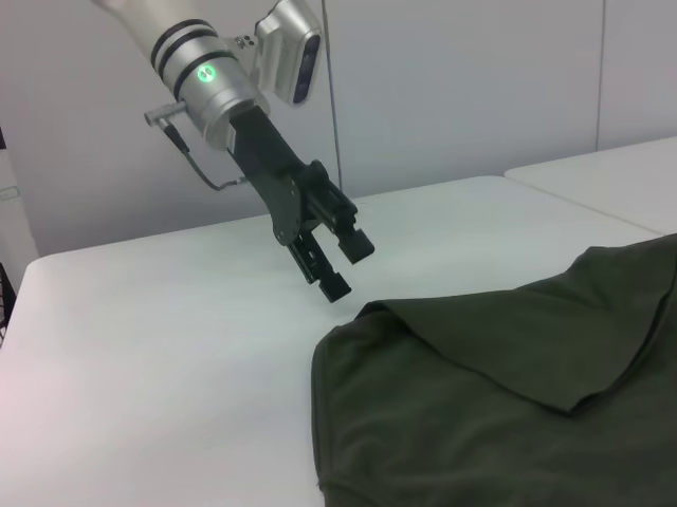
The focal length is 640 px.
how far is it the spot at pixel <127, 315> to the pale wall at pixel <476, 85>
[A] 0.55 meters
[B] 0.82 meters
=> A
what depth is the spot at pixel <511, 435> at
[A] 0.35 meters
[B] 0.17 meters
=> A
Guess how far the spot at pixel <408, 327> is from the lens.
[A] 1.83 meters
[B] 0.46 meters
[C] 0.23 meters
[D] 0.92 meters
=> B
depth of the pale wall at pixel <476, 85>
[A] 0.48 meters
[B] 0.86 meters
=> B
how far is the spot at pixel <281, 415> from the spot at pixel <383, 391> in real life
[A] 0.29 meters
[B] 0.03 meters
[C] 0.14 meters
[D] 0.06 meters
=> D
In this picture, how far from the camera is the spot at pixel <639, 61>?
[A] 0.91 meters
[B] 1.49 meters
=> A
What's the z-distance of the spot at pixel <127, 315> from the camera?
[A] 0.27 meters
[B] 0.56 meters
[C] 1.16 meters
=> B
